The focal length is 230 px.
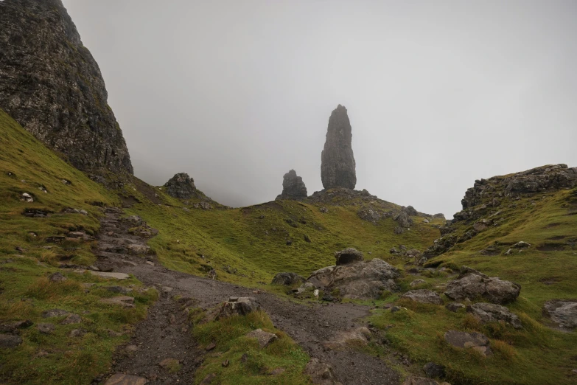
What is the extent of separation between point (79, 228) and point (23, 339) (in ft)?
98.6

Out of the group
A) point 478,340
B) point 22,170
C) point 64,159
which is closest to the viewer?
point 478,340

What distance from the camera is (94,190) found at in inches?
2680

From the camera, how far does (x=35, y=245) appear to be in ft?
83.4

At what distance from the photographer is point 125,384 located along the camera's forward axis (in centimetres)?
1061

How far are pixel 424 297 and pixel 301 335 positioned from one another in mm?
14427

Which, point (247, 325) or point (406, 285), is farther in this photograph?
point (406, 285)

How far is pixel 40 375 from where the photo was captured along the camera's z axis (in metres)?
9.46

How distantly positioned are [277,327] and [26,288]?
55.8 ft

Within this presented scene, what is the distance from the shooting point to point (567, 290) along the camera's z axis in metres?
21.6

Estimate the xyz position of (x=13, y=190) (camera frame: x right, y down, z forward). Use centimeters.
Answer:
(-4014, -27, 3406)

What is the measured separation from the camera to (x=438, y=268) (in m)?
34.3

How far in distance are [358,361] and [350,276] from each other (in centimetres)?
2281

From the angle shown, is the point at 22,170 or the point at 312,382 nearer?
the point at 312,382

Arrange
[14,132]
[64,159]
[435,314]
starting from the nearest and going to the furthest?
[435,314], [14,132], [64,159]

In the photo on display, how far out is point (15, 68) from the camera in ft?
247

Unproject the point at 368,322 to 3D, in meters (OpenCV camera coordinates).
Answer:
(7.32, 11.85, 21.25)

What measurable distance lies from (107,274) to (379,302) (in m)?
30.5

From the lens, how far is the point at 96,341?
12.8m

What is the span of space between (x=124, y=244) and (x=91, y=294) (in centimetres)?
2296

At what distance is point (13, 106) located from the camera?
70.4 meters

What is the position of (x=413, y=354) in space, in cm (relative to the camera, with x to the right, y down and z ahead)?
(824, 1064, 1534)

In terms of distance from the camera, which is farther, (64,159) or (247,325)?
(64,159)
